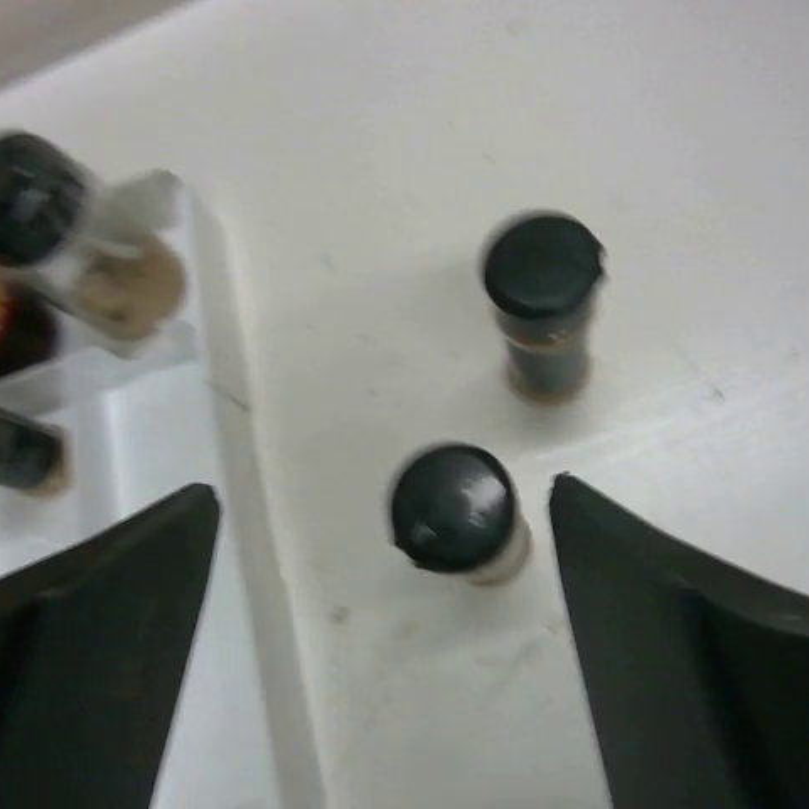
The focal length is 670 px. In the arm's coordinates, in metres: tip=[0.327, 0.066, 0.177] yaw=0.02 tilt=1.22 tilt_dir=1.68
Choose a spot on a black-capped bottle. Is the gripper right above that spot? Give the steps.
Black-capped bottle: at (459, 523)
Where the gripper would land: (429, 530)
Gap right in the image ≈ 0.009 m
Gap up in the image ≈ 0.002 m
Image right, in the arm's axes = (cos(yaw), sin(yaw)) = (cos(0.02), sin(0.02)) = (1.000, 0.020)
Image up, in the arm's axes = (-sin(yaw), cos(yaw)) = (-0.020, 1.000)
Move = gap right × image right + gap up × image up = 0.009 × (1.000, 0.020) + 0.002 × (-0.020, 1.000) = (0.009, 0.002) m
Target = tip + move = (0.327, 0.066) + (0.009, 0.002) = (0.336, 0.068) m
Length of the move = √(0.009² + 0.002²) = 0.009 m
Lined up (within 0.02 m)? 0.009 < 0.02, so yes
